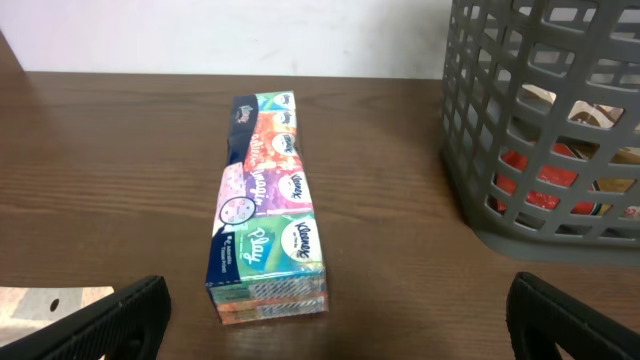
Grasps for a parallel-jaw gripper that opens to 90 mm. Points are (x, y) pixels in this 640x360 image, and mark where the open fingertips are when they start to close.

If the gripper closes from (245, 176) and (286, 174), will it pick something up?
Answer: No

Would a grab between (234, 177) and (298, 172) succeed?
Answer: No

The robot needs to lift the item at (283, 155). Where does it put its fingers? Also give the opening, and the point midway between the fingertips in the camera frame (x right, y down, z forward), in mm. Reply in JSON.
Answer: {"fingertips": [[218, 178], [313, 171]], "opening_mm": 89, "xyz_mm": [-53, -5, 309]}

